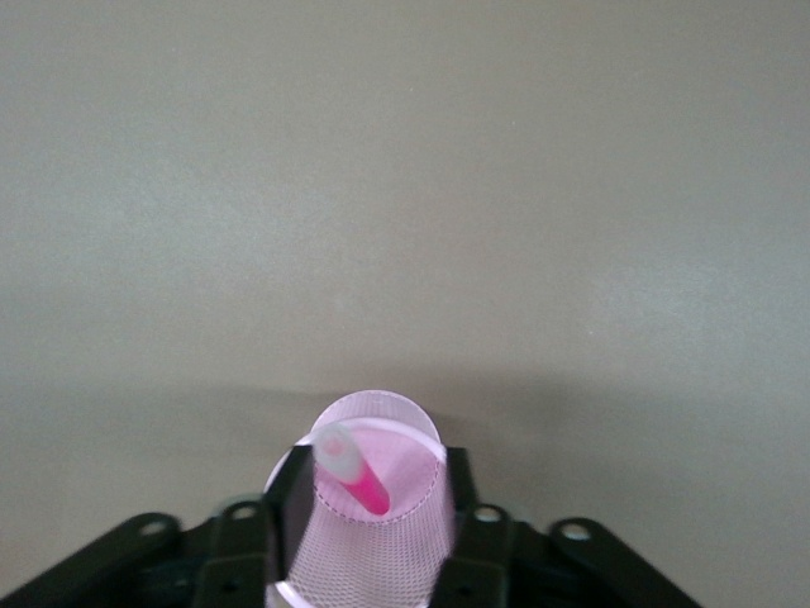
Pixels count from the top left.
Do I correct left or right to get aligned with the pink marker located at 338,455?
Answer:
Should be left.
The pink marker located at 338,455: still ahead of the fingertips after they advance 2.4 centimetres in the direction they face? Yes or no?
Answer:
Yes.
